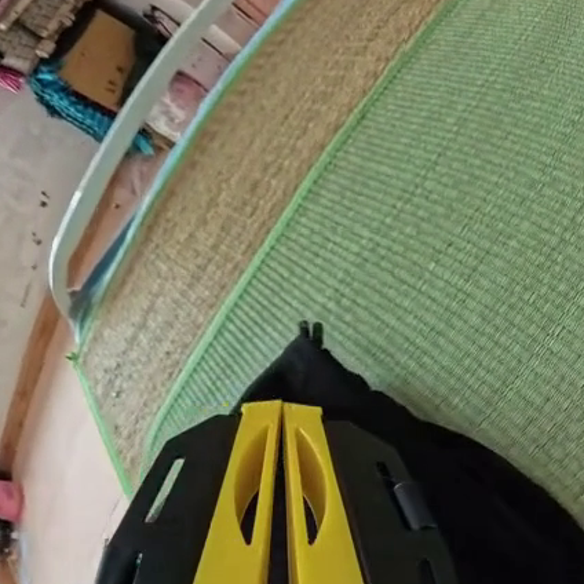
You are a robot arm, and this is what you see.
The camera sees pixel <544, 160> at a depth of 7 in.
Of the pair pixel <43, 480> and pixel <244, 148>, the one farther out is pixel <43, 480>.
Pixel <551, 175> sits 7 in from the camera.
